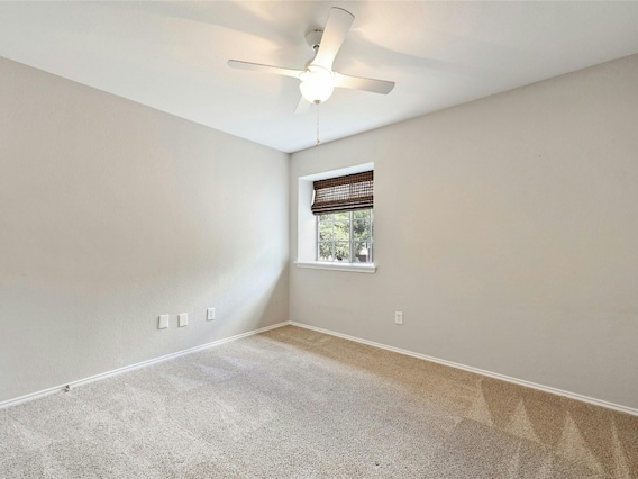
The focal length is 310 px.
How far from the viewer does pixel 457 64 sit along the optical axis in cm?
204

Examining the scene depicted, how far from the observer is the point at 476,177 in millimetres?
2528

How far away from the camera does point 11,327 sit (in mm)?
2010

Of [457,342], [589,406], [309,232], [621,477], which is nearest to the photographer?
[621,477]

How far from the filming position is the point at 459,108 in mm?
2609

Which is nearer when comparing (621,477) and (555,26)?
(621,477)

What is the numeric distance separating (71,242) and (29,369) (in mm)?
885

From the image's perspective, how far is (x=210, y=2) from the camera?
154 cm

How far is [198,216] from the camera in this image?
3.04 meters

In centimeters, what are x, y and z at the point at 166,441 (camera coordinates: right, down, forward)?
(-82, 109, 166)

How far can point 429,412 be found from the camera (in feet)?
6.34

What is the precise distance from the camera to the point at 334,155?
3525mm

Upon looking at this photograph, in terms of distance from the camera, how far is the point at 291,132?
10.6ft

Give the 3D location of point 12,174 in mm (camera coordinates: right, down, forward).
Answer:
(-2010, -424, 2018)

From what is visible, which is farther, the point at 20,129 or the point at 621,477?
the point at 20,129

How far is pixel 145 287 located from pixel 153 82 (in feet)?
5.40

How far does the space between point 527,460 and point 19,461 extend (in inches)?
97.9

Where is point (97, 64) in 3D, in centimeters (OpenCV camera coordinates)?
(-149, -117, 206)

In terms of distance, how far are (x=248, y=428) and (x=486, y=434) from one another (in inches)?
53.0

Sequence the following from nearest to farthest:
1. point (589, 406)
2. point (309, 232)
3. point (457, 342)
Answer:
point (589, 406) < point (457, 342) < point (309, 232)

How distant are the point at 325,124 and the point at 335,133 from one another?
28 centimetres

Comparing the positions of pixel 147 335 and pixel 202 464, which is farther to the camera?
pixel 147 335

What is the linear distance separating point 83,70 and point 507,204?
323cm
